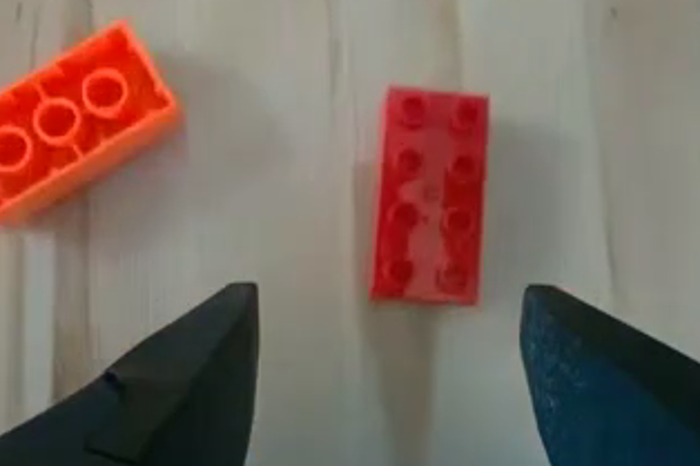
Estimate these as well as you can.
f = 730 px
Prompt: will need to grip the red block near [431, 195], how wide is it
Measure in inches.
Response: 1.2 inches

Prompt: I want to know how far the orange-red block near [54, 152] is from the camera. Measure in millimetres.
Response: 213 millimetres

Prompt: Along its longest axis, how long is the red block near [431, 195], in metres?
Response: 0.062 metres

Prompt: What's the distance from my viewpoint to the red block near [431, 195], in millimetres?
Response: 213 millimetres

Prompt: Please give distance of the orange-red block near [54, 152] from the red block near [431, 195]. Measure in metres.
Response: 0.112 metres

